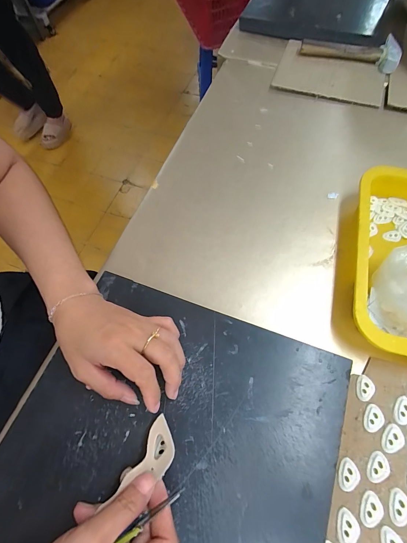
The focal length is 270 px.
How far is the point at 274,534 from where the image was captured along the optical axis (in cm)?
22.1

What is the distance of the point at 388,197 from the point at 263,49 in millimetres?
416

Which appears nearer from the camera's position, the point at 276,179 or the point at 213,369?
the point at 213,369

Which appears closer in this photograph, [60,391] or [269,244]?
[60,391]

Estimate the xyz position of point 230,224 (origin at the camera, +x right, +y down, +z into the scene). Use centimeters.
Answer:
(4.1, -7.0, 40.2)

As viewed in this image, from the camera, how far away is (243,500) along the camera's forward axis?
232mm

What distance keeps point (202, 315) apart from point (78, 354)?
131mm

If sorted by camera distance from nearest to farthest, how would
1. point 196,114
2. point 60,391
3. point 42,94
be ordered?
point 60,391 → point 196,114 → point 42,94

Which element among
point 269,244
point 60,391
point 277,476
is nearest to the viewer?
point 277,476

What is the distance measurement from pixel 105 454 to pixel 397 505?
26.5 cm

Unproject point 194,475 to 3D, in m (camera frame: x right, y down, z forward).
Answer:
(-0.008, 0.187, 0.241)

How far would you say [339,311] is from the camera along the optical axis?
0.325 meters

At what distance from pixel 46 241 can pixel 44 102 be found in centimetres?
155.2

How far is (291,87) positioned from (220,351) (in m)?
0.509

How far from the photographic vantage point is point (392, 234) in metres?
0.364

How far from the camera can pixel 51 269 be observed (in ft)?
0.916

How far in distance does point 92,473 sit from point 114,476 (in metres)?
0.021

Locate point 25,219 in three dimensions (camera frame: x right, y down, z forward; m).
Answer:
(-0.192, -0.055, 0.294)

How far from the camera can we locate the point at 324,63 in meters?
0.531

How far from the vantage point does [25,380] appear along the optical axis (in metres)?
0.310

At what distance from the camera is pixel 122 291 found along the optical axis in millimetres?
326

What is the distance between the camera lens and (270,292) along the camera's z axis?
34.4 cm
